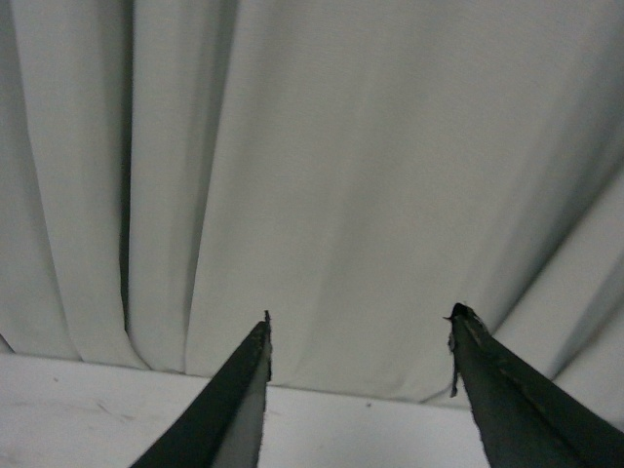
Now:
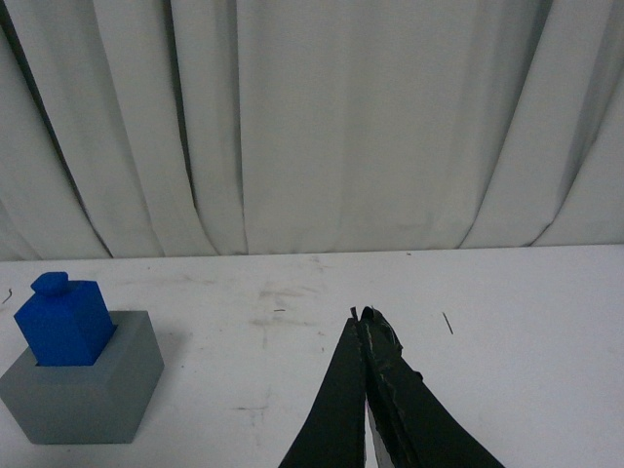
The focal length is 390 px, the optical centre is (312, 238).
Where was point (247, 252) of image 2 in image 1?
[184, 371]
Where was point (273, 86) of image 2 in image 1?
[248, 235]
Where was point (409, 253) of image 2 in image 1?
[368, 405]
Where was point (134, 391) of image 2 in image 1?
out of view
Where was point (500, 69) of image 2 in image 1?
[515, 258]
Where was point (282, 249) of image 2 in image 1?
hidden
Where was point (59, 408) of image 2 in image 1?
out of view
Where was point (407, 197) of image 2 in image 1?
[380, 358]
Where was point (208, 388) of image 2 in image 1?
out of view
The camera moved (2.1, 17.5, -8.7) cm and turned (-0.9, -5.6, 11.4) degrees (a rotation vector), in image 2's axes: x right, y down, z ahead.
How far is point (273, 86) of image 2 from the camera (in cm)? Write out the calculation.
Match in image 1: (248, 235)
Lens distortion: small
Corrected for the turn = (248, 235) rotated by (0.9, 5.6, -11.4) degrees = (286, 238)
Shift in y = 238 − 86 = 152 px
Pixels from centre = 238 − 238 = 0 px
Depth = (focal length × move down − pixels from centre × move ahead) ÷ shift = (390 × 17.5 − 0 × (-8.7)) ÷ 152 = (6825 − 0) ÷ 152 = 6825 ÷ 152 = 44.9 cm
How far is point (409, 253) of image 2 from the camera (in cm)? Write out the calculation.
Match in image 1: (368, 405)
Lens distortion: small
Corrected for the turn = (368, 405) rotated by (0.9, 5.6, -11.4) degrees = (439, 383)
Shift in y = 383 − 253 = 130 px
Pixels from centre = 383 − 238 = 145 px
Depth = (focal length × move down − pixels from centre × move ahead) ÷ shift = (390 × 17.5 − 145 × (-8.7)) ÷ 130 = (6825 − (-1261.5)) ÷ 130 = 8086.5 ÷ 130 = 62.2 cm
